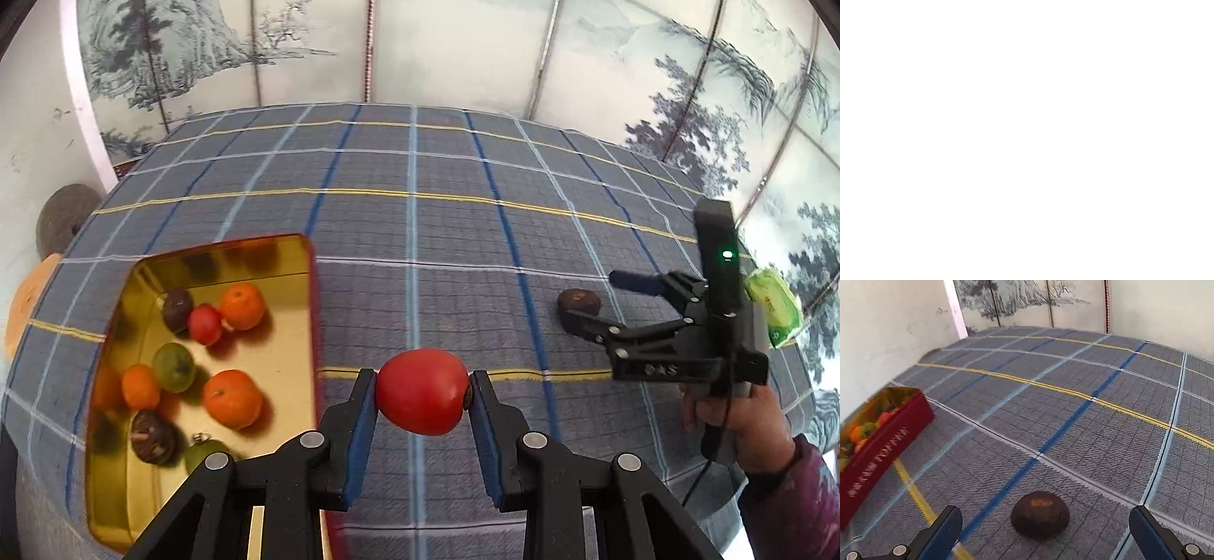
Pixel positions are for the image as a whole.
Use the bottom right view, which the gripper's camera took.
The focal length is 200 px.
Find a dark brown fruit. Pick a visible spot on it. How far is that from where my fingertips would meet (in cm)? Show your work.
Where the fingertips would meet: pixel (1047, 503), depth ≈ 12.9 cm
Dark brown fruit: pixel (1040, 515), depth ≈ 12.2 cm
Forward = object depth - fingertip depth = 12.2 - 12.9 = -0.7 cm
Right of the fingertips ≈ -0.4 cm
Down from the fingertips ≈ 0.6 cm
Total distance = sqrt(forward^2 + right^2 + down^2) = sqrt((-0.7)^2 + (-0.4)^2 + 0.6^2) = 1.0 cm
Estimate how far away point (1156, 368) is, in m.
0.299
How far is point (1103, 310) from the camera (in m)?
0.693
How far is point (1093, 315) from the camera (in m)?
0.764
